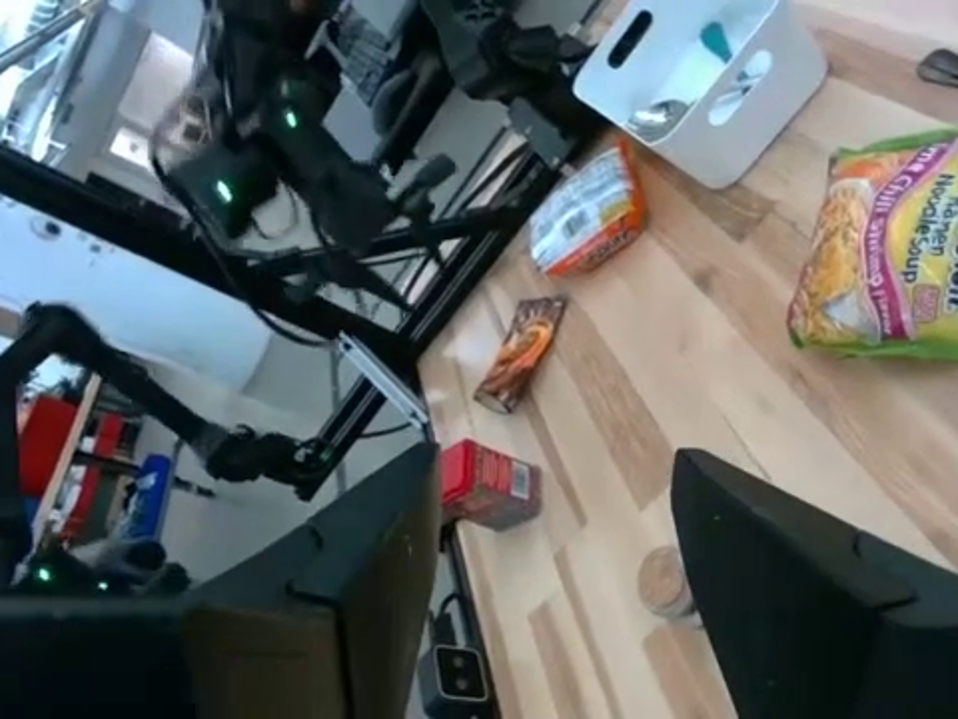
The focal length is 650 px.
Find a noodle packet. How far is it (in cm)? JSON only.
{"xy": [909, 244], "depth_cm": 33.9}
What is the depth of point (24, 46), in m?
3.861
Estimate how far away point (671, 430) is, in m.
0.472
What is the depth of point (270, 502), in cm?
329.4
